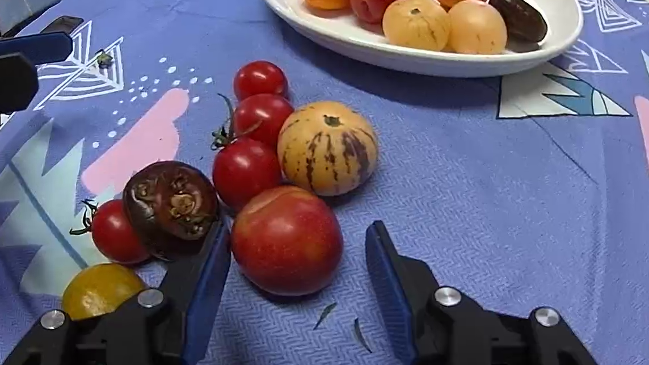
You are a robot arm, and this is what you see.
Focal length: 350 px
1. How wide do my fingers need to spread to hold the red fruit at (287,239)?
3.8 cm
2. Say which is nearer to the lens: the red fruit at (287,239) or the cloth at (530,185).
the red fruit
